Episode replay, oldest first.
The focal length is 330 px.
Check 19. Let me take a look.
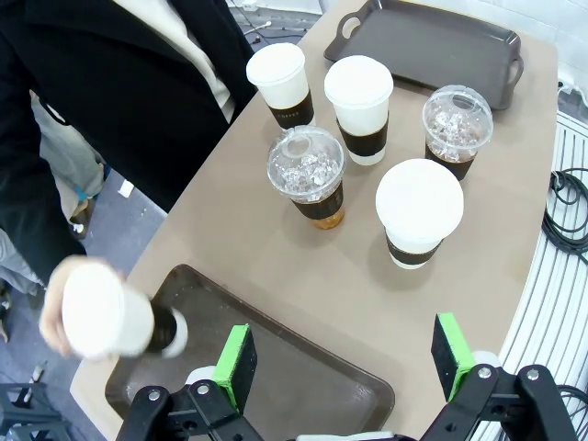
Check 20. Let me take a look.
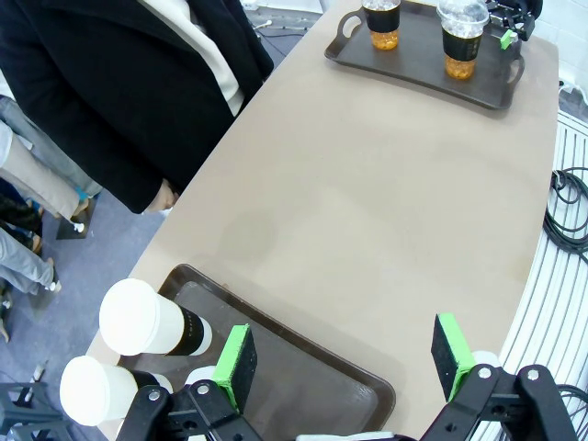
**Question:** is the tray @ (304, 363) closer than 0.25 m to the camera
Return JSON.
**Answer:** {"answer": false}

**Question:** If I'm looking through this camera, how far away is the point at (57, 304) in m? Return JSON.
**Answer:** {"answer_m": 1.729}

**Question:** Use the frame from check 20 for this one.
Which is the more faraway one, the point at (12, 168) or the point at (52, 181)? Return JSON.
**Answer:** {"answer": "point at (52, 181)"}

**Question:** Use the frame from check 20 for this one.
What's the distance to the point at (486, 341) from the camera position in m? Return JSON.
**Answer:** {"answer_m": 0.380}

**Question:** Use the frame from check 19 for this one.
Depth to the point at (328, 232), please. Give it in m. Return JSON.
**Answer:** {"answer_m": 0.502}

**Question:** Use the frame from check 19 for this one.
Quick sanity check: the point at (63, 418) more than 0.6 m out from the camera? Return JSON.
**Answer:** {"answer": true}

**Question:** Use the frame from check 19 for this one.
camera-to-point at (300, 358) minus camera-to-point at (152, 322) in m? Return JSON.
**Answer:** {"answer_m": 0.108}

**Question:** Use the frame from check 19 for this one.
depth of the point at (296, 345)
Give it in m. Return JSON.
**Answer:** {"answer_m": 0.440}

